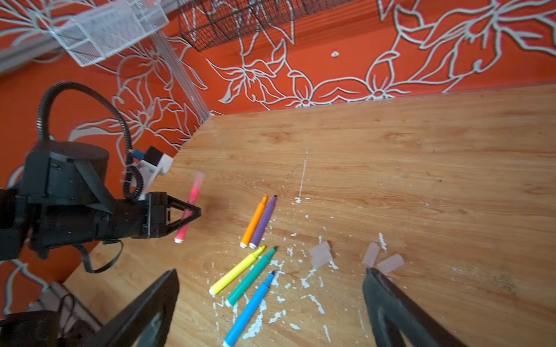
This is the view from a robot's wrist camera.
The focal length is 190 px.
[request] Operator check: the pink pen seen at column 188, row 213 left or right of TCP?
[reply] left
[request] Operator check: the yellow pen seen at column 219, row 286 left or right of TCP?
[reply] left
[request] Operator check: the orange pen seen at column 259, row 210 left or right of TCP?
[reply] left
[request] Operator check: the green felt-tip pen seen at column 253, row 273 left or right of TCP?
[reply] left
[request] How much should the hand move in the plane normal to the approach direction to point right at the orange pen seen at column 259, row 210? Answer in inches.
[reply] 1.3 inches left / 7.5 inches down
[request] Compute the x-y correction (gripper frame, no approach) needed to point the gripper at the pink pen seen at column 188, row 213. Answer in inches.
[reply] 6.7 inches left / 6.3 inches down
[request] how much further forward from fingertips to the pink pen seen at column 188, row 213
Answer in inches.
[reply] 9.8 inches
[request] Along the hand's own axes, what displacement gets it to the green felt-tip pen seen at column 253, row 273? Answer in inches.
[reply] 1.4 inches left / 9.1 inches down / 6.9 inches forward
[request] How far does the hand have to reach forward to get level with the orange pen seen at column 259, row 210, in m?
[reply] 0.297 metres
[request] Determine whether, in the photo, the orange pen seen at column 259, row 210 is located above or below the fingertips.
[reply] above
